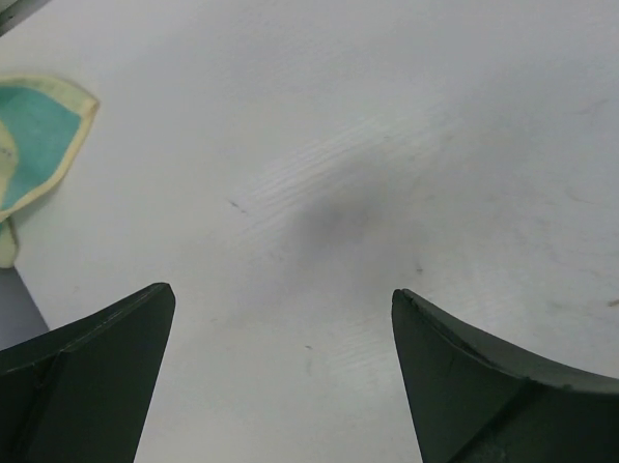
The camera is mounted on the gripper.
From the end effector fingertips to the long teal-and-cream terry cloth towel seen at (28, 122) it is 0.274 metres.
